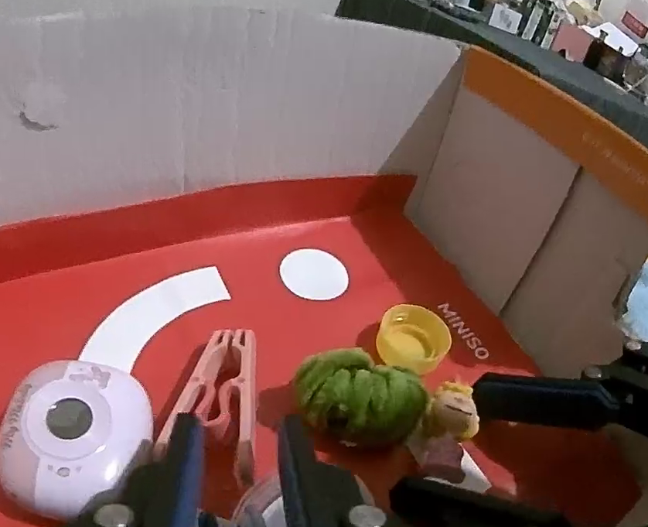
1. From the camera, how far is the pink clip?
approx. 6.1 in
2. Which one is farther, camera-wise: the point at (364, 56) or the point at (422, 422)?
the point at (364, 56)
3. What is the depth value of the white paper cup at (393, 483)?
no white paper cup visible
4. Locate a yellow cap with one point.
(414, 337)
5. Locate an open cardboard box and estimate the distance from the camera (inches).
(163, 111), 6.7 in
